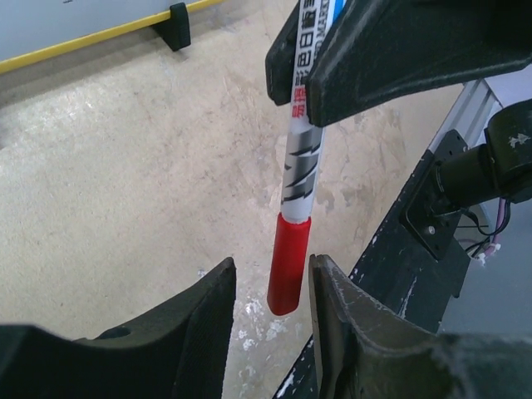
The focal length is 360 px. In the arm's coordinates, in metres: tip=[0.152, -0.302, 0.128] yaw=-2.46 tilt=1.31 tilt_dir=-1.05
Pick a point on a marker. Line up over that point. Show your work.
Marker: at (295, 212)
Where the gripper would land: (191, 298)
Offset right in the image ~ -0.018 m (as if seen from straight overhead; perspective puts the point's pixel right of the landing spot)
Offset up in the image ~ 0.003 m
Image right, in the arm's axes = (cos(yaw), sin(yaw)) = (cos(-2.46), sin(-2.46)) = (-0.777, -0.630)
Image up, in the arm's axes = (-sin(yaw), cos(yaw)) = (0.630, -0.777)
Move = offset right * image right + offset up * image up = -0.018 * (-0.777, -0.630) + 0.003 * (0.630, -0.777) = (0.016, 0.009) m
New position = tip + move = (0.152, -0.302) + (0.016, 0.009) = (0.168, -0.293) m
Length of the move = sqrt(0.016**2 + 0.009**2) = 0.018 m
Lined up to begin with (within 0.02 m)? 0.018 < 0.02, so yes
